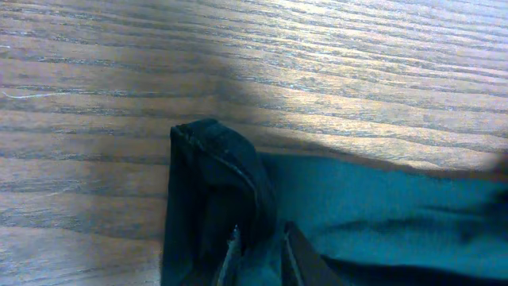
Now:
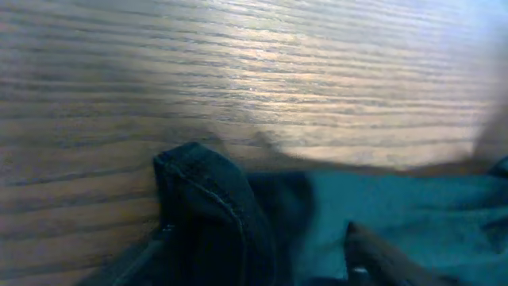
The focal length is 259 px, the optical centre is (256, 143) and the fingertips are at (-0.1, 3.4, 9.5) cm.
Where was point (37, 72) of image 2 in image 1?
[129, 11]
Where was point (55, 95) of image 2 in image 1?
[140, 30]
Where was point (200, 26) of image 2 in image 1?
out of view
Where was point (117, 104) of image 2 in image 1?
[186, 42]
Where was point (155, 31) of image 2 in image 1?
out of view
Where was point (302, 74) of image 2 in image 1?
[347, 30]
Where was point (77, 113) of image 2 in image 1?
[156, 46]
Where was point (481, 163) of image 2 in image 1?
out of view
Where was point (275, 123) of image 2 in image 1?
[318, 72]
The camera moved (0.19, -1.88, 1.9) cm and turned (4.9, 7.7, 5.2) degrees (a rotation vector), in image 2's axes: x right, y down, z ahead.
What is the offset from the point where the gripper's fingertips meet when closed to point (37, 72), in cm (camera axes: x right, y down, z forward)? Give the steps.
Same point in image 1: (129, 11)
Lens distortion: small
Corrected for the turn = (129, 11) rotated by (-4.9, -7.7, -5.2) degrees = (77, 42)
Disparity in x = 77 - 37 = 40 px
Pixels from centre = 77 - 256 = -179 px
Depth = (focal length · move right - pixels from centre · move ahead) / disparity = (259 · 0.19 - (-179) · 1.9) / 40 = (49.21 - (-340.1)) / 40 = 389.31 / 40 = 9.7 cm
Right of the camera = (x - centre x) · depth / focal length = (37 - 256) · 9.7 / 259 = -8.2 cm
Down from the camera = (y - centre y) · depth / focal length = (72 - 143) · 9.7 / 259 = -2.7 cm
From the fingertips = (right, down, depth) - fingertips = (-8.2, -2.7, 9.7) - (-0.1, 3.4, 9.5) = (-8.1, -6.1, 0.2) cm
Is that point where the fingertips would close? no
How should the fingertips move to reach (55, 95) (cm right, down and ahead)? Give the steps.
Same point in image 1: (140, 30)
Lens distortion: small
Corrected for the turn = (140, 30) rotated by (-4.9, -7.7, -5.2) degrees = (90, 61)
Disparity in x = 90 - 55 = 35 px
Pixels from centre = 90 - 256 = -166 px
Depth = (focal length · move right - pixels from centre · move ahead) / disparity = (259 · 0.19 - (-166) · 1.9) / 35 = (49.21 - (-315.4)) / 35 = 364.61 / 35 = 10.4 cm
Right of the camera = (x - centre x) · depth / focal length = (55 - 256) · 10.4 / 259 = -8.1 cm
Down from the camera = (y - centre y) · depth / focal length = (95 - 143) · 10.4 / 259 = -1.9 cm
From the fingertips = (right, down, depth) - fingertips = (-8.1, -1.9, 10.4) - (-0.1, 3.4, 9.5) = (-8.0, -5.3, 0.9) cm
Is that point where the fingertips would close? no
